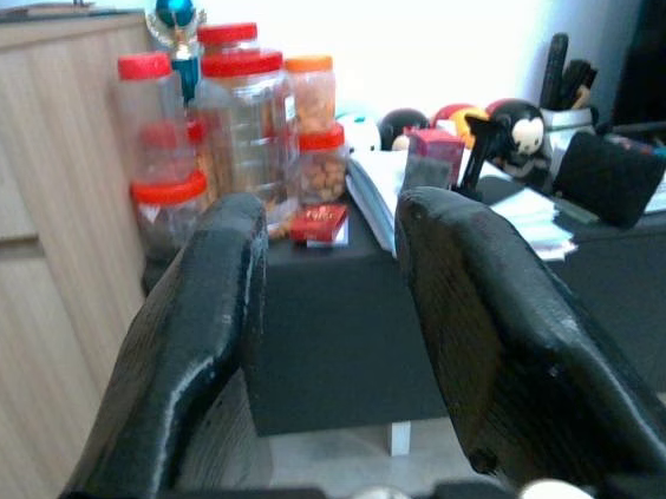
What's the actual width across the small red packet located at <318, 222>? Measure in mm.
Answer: I'd put it at 76 mm.
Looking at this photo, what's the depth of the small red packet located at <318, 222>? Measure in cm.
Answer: Close to 70.0 cm.
